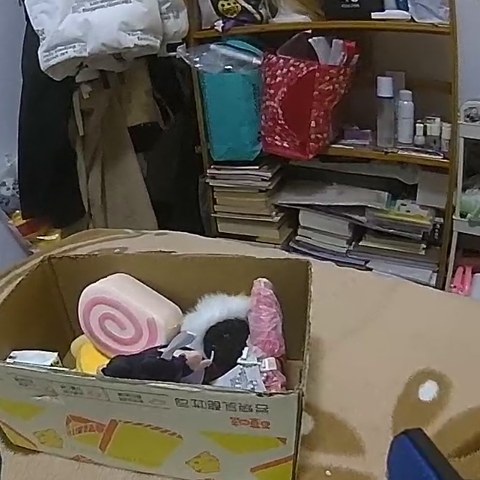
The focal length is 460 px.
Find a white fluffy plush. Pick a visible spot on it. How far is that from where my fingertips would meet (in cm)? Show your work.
Where the fingertips would meet: at (197, 426), depth: about 12.9 cm
White fluffy plush: at (215, 307), depth: about 35.5 cm
Ahead = object depth - fingertip depth = 35.5 - 12.9 = 22.6 cm
Right of the fingertips: about 1.5 cm
Down from the fingertips: about -3.0 cm
Distance = sqrt(ahead^2 + right^2 + down^2) = sqrt(22.6^2 + 1.5^2 + (-3.0)^2) = 22.8 cm
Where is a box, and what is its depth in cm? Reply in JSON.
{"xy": [219, 436], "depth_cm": 29.0}
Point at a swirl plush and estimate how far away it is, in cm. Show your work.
Location: (127, 317)
Opposite edges: (103, 352), (146, 285)
Apparent size = sqrt((146 - 103)^2 + (352 - 285)^2) = 80 px
Physical size: about 6.7 cm
Depth = focal length * physical size / apparent size = 460 * 6.7 / 80 = 38.5 cm
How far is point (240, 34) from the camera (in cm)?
105.9
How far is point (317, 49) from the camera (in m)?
0.918
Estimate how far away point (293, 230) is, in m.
1.322
